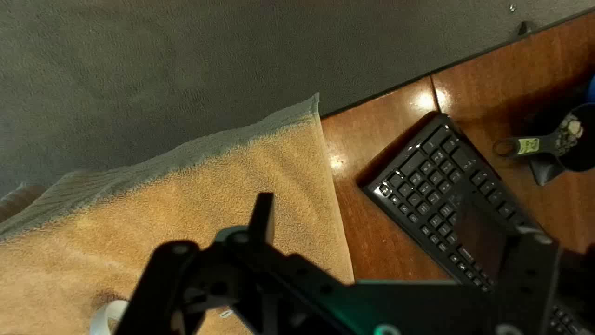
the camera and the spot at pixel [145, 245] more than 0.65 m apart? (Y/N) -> N
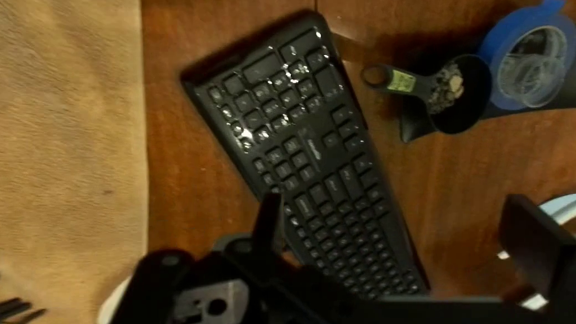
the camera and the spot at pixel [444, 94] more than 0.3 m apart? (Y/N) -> Y
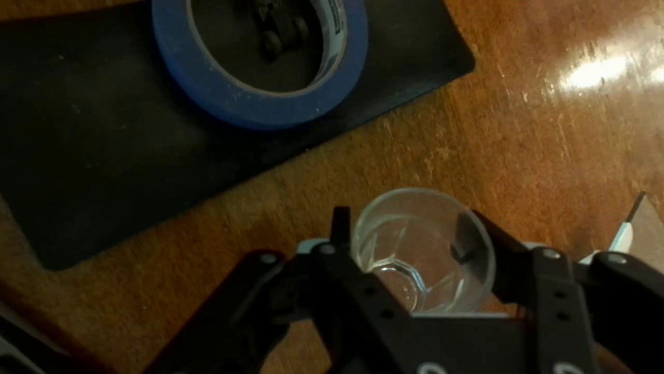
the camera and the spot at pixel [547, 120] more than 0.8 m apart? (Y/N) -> N
